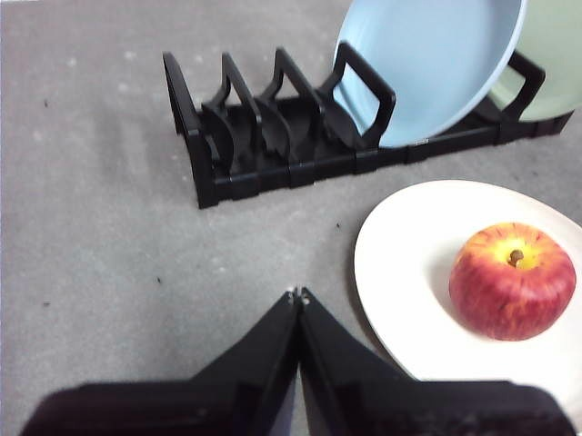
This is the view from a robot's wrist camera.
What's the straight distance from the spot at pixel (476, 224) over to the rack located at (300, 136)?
Around 17.3 cm.

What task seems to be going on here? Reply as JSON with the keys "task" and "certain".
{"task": "handling plates and an apple near a dish rack", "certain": false}

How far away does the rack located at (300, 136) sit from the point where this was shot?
Around 39.0 cm.

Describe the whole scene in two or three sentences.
A black dish rack stands on a grey speckled surface, holding a light blue plate and a pale green one. In front of it, a red and yellow apple sits on a white plate. Dark gripper fingers reach in from the bottom of the view.

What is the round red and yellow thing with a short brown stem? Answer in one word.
Apple

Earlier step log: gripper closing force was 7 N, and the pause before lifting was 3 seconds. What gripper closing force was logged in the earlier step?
7 N

